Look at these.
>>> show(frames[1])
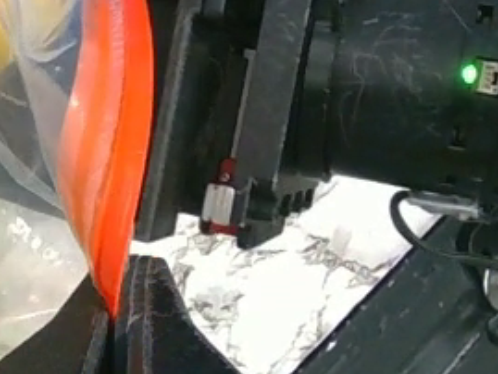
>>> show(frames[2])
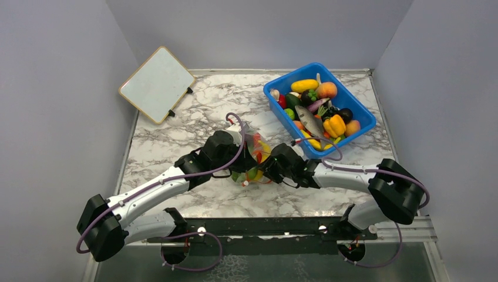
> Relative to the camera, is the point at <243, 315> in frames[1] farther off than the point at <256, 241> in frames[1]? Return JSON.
{"value": true}
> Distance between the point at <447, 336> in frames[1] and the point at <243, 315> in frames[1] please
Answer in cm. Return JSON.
{"value_cm": 13.2}
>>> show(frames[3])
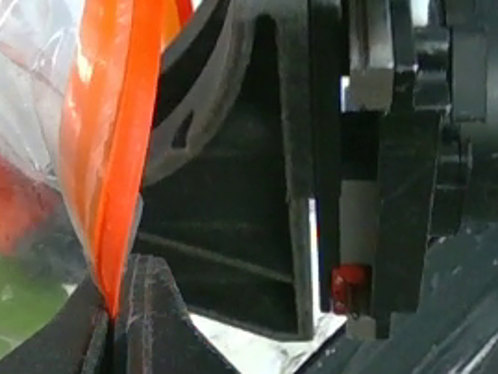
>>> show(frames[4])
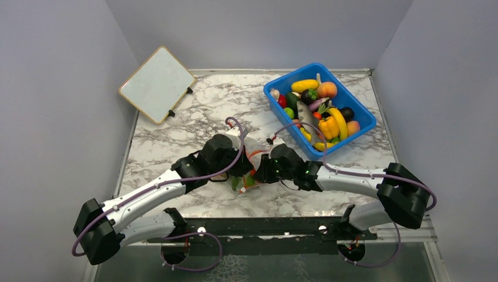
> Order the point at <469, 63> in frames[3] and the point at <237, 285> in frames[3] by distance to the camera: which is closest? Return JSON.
{"value": "point at <469, 63> in frames[3]"}
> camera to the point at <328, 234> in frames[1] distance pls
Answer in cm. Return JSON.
{"value_cm": 38.2}
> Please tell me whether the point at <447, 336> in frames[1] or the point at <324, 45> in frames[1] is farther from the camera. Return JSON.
{"value": "point at <447, 336> in frames[1]"}
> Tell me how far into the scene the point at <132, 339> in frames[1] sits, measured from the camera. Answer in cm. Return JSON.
{"value_cm": 10.0}
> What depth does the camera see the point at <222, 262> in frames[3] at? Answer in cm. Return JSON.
{"value_cm": 19.5}
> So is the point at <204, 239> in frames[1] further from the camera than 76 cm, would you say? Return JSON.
{"value": false}
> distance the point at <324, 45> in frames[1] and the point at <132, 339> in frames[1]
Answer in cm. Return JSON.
{"value_cm": 10.5}
